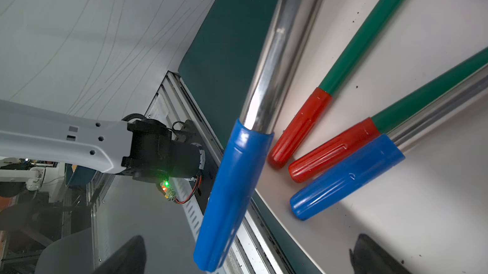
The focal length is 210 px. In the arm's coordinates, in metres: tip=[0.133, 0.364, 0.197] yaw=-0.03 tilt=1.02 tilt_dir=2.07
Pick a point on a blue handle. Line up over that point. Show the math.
Blue handle: at (379, 156)
Where the gripper would land: (356, 230)
Gap right in the picture: about 0.041 m
Gap up in the picture: about 0.057 m
Picture right, in the arm's axes = (cos(yaw), sin(yaw)) = (cos(-0.03), sin(-0.03)) = (1.000, -0.030)
Picture up, in the arm's axes = (-sin(yaw), cos(yaw)) = (0.030, 1.000)
Move = gap right * picture right + gap up * picture up = 0.041 * (1.000, -0.030) + 0.057 * (0.030, 1.000) = (0.043, 0.056) m
Target = tip + move = (0.133, 0.364) + (0.043, 0.056) = (0.176, 0.420) m
Length of the move = sqrt(0.043^2 + 0.056^2) = 0.071 m
Lined up before the move (within 0.02 m)? 0.071 >= 0.02, so no
